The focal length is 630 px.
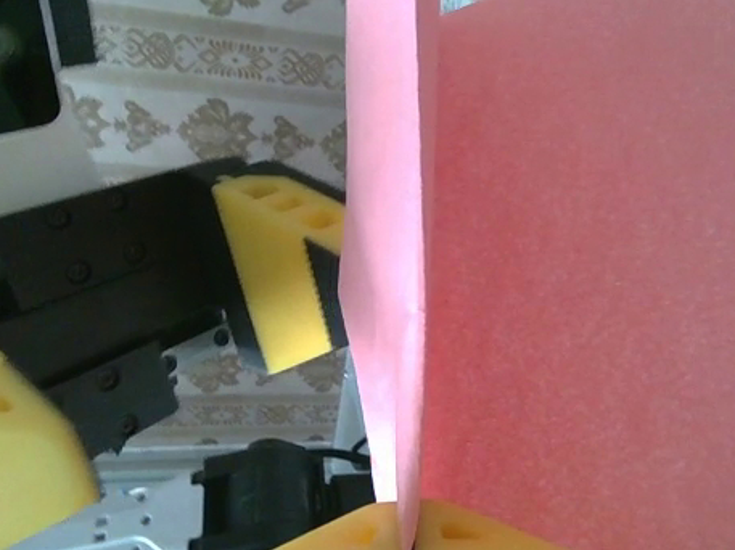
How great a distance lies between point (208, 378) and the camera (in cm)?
74.7

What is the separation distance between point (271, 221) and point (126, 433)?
0.256ft

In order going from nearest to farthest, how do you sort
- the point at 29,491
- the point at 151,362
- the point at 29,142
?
the point at 29,491 → the point at 29,142 → the point at 151,362

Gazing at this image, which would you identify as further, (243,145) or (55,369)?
(243,145)

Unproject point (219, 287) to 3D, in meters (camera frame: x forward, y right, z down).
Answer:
(0.189, -0.044, 0.004)

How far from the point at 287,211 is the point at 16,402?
79 mm

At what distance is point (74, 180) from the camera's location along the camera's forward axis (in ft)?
0.570

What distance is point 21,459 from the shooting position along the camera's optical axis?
0.308 ft

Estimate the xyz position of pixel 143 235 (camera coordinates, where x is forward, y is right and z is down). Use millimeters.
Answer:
(180, -63, -11)

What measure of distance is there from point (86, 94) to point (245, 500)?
39.3 cm

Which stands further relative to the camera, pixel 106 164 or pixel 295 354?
pixel 106 164

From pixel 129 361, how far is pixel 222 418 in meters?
0.630

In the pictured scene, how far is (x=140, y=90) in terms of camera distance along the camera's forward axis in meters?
0.581

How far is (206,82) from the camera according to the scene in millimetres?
587

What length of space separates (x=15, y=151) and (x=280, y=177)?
6.6 centimetres

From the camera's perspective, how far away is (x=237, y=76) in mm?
589

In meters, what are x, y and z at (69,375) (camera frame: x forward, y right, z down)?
(0.170, -0.079, 0.027)

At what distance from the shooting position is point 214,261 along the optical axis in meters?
0.185

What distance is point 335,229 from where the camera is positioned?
151mm

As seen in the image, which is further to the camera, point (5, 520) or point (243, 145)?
point (243, 145)

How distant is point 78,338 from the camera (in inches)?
6.73

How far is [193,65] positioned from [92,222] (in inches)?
17.78

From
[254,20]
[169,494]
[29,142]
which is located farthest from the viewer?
[254,20]
